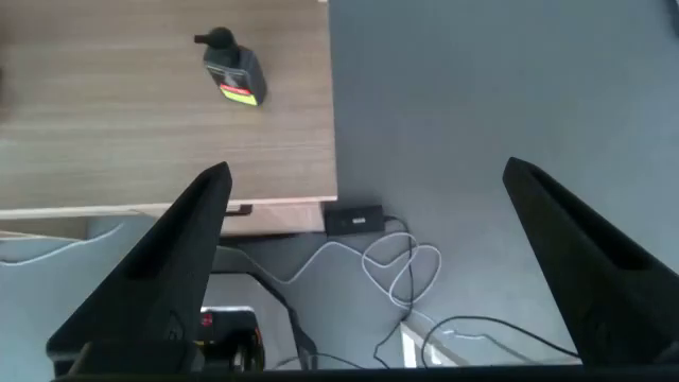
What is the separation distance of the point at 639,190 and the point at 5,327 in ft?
7.477

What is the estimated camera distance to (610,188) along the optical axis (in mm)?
1323

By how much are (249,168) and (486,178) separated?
1055mm

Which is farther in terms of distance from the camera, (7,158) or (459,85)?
(459,85)

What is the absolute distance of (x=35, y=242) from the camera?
1171 mm

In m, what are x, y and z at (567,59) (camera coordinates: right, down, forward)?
(0.945, -0.531, 1.445)

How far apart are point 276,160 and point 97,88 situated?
306 mm

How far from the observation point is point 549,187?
0.329 ft

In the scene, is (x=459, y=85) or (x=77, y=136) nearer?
(x=77, y=136)

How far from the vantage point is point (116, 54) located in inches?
21.68

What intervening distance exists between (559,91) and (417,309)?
104.5 centimetres

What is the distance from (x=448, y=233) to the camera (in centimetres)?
126.0

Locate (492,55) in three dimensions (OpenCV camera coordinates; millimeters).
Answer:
(627, -542, 1429)

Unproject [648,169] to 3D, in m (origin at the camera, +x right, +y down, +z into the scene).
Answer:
(1.199, -0.070, 1.347)

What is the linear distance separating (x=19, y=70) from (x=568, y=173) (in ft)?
5.231

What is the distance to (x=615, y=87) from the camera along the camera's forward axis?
56.22 inches

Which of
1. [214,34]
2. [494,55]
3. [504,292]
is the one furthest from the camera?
[494,55]

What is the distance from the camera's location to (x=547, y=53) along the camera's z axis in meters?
1.446

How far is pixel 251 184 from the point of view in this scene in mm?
509

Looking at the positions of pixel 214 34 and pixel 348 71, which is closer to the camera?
pixel 214 34

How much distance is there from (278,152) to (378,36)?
109.4 cm

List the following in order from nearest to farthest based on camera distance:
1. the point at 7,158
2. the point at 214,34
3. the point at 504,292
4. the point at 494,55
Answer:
the point at 214,34
the point at 7,158
the point at 504,292
the point at 494,55

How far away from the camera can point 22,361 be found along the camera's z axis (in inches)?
43.18
